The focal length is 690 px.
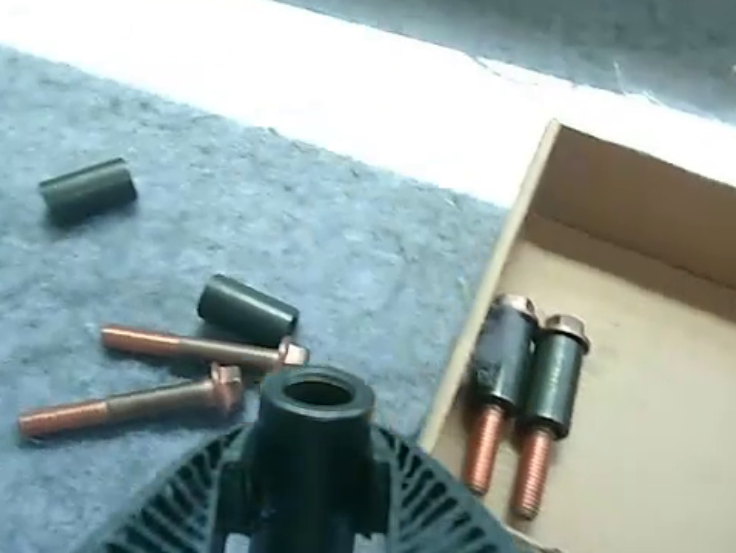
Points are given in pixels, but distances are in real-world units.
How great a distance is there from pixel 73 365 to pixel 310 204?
11.4 centimetres

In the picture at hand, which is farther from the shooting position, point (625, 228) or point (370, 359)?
point (625, 228)

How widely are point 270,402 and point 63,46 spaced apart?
28.5 centimetres

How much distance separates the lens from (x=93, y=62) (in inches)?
12.89

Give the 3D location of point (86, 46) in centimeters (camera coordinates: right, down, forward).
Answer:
(-13.4, -10.9, 33.3)

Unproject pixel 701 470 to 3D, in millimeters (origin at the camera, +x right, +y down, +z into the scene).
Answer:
(117, 68, 245)

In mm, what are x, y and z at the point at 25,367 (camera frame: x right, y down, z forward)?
(-120, 32, 239)

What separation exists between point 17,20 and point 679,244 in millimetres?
318

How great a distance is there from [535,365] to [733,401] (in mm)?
80

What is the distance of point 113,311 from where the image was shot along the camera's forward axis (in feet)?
0.838

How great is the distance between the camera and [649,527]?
0.760ft

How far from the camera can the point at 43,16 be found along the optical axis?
342mm

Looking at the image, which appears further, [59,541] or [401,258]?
[401,258]

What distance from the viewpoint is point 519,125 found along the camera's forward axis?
1.099 feet

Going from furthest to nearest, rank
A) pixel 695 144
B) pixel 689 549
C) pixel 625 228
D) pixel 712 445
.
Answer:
1. pixel 695 144
2. pixel 625 228
3. pixel 712 445
4. pixel 689 549

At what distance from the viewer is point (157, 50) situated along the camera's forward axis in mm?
337

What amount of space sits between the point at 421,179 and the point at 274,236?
2.83 inches

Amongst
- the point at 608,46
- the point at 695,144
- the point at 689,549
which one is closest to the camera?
the point at 689,549

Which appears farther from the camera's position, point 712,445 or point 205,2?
point 205,2

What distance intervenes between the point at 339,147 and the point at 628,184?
122mm

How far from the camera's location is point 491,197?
0.308 metres

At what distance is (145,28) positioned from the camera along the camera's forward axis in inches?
13.57

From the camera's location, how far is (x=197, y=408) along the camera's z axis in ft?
0.777
